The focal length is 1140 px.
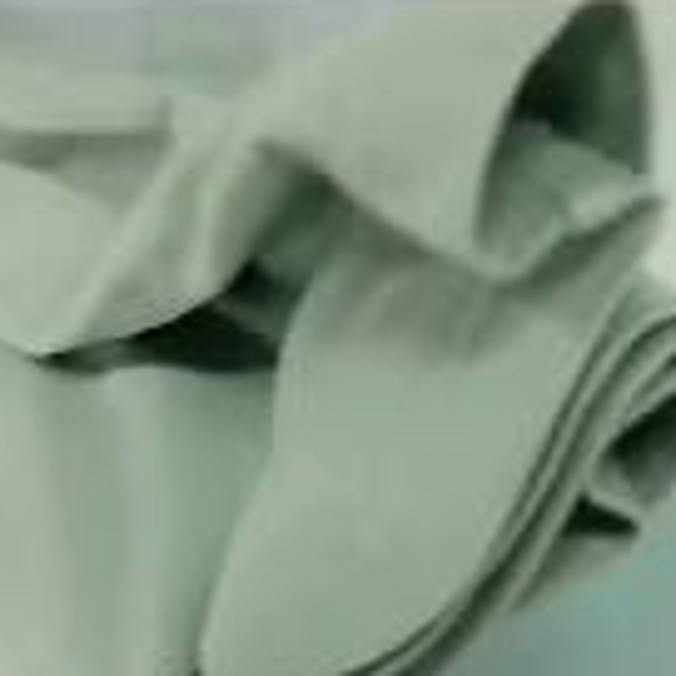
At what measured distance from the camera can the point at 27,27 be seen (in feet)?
1.067

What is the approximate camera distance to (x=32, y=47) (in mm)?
325

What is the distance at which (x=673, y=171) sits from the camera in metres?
0.258

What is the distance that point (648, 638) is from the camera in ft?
0.862

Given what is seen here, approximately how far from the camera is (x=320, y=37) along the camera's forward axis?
0.286 meters
